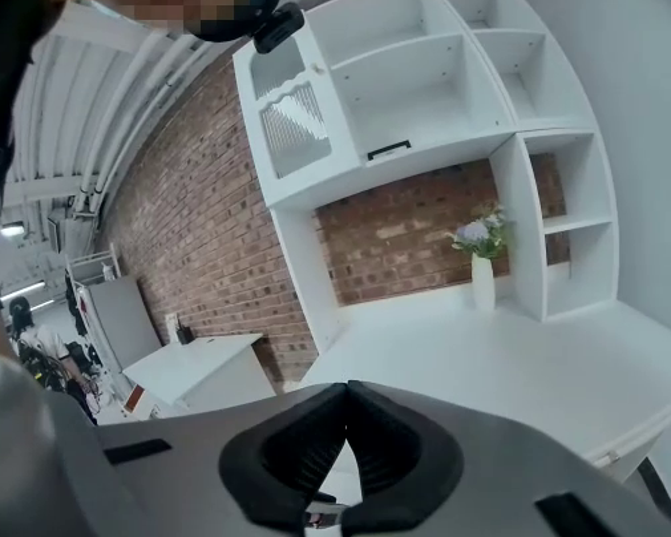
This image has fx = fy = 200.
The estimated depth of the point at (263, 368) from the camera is 119.1 centimeters.
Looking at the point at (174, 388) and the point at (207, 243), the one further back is the point at (207, 243).
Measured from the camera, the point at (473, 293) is 57.9 centimeters away.
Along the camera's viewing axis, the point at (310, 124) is 47.5 centimeters out.
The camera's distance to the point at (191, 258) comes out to 120.1 centimeters.
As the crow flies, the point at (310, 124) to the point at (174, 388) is 112.4 centimeters.
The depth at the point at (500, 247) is 47.6 centimeters.
